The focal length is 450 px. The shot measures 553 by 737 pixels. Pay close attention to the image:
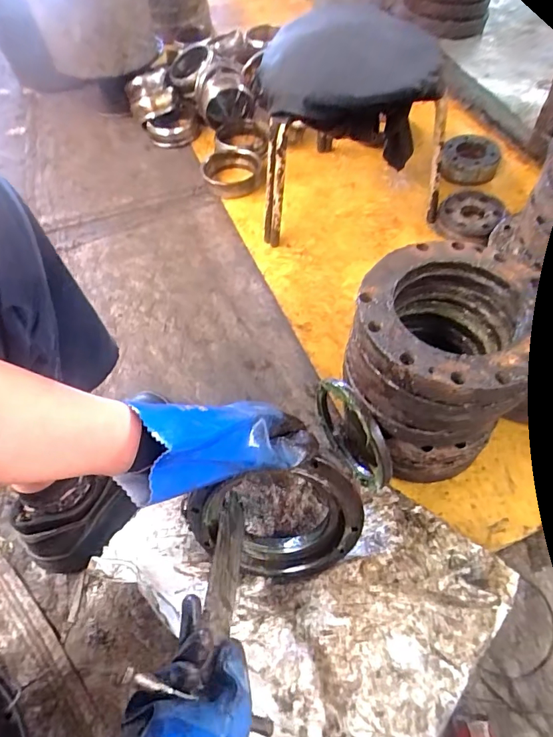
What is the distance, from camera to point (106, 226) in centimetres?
94.4

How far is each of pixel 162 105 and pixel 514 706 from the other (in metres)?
1.245

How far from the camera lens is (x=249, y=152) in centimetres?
97.9

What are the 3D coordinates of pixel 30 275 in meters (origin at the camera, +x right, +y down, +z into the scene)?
(-0.175, -0.066, 0.319)

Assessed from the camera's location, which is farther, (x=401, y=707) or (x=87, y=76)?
(x=87, y=76)

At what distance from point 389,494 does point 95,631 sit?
407 millimetres

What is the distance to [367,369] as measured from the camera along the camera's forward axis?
0.474 metres

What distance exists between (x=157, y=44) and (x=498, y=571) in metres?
1.304

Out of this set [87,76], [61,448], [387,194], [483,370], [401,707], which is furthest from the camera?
[87,76]

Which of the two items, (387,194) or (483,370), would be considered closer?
(483,370)

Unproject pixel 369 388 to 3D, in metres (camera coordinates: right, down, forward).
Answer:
(0.104, 0.023, 0.499)

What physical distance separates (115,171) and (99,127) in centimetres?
17.6

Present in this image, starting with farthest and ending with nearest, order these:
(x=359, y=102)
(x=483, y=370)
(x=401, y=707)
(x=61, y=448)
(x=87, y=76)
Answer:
1. (x=87, y=76)
2. (x=359, y=102)
3. (x=401, y=707)
4. (x=483, y=370)
5. (x=61, y=448)

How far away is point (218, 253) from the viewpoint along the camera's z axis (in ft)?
2.946

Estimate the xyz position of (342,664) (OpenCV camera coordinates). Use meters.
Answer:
(0.072, 0.325, 0.491)

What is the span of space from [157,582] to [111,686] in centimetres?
12.1

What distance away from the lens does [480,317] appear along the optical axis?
0.544 meters

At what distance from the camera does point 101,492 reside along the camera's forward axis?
56.3 centimetres

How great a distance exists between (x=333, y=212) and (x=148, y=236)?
1.257 feet

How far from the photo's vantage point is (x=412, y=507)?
1.920ft

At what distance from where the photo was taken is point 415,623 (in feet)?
1.690

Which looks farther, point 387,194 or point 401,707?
point 387,194

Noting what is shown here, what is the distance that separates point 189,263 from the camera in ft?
2.871
